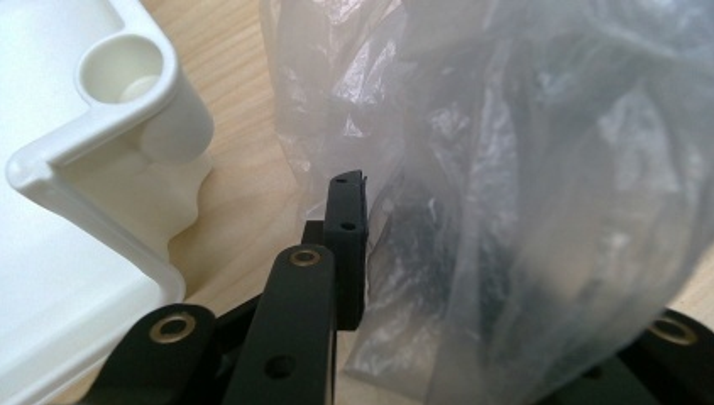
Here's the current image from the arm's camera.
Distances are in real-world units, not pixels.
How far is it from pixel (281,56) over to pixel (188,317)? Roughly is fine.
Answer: Around 0.13m.
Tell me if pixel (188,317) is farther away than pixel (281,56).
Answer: Nope.
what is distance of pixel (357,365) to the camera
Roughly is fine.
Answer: Around 0.10m.
